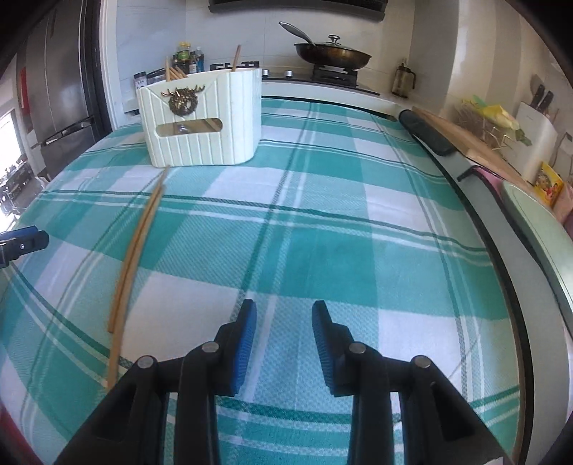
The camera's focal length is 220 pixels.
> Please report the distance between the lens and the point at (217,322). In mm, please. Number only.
137
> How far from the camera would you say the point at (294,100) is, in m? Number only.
0.585
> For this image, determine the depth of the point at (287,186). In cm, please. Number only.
24.3
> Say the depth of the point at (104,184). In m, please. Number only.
0.251
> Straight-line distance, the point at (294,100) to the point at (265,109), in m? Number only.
0.167
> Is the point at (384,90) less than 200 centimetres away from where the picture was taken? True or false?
True.
